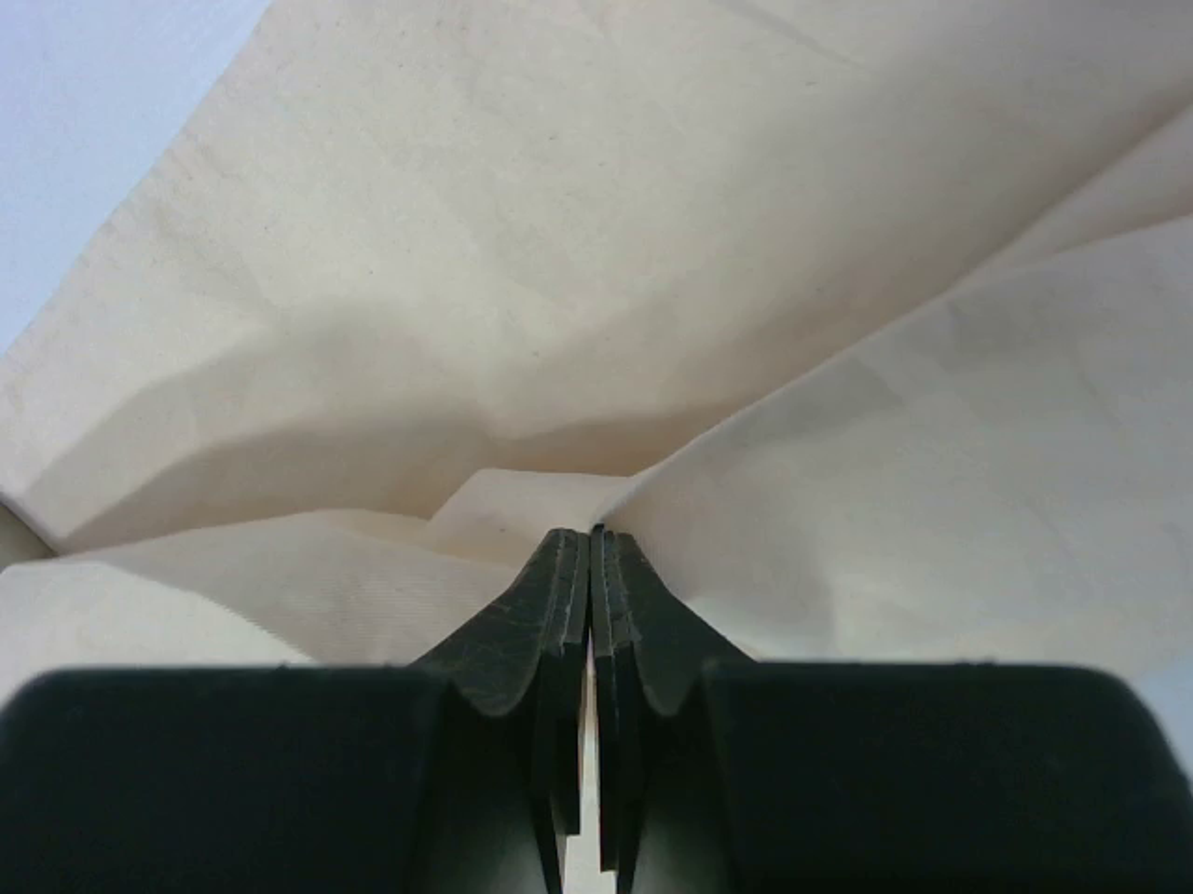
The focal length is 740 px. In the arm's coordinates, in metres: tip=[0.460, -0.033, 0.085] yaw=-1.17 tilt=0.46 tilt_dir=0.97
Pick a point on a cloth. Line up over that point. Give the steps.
Cloth: pixel (420, 311)
Spot straight below the gripper: (647, 392)
Error right in the image ~ -0.069 m
Error up in the image ~ 0.018 m
Image right, in the arm's axes = (cos(yaw), sin(yaw)) = (cos(-1.17), sin(-1.17)) = (0.390, -0.921)
Image up, in the arm's axes = (-sin(yaw), cos(yaw)) = (0.921, 0.390)
Move = error right * image right + error up * image up = -0.069 * (0.390, -0.921) + 0.018 * (0.921, 0.390) = (-0.010, 0.071) m
Target = tip + move = (0.460, -0.033) + (-0.010, 0.071) = (0.450, 0.038) m
Distance to move = sqrt((-0.010)**2 + 0.071**2) = 0.072 m
Lined up already (within 0.02 m)? 0.072 >= 0.02, so no
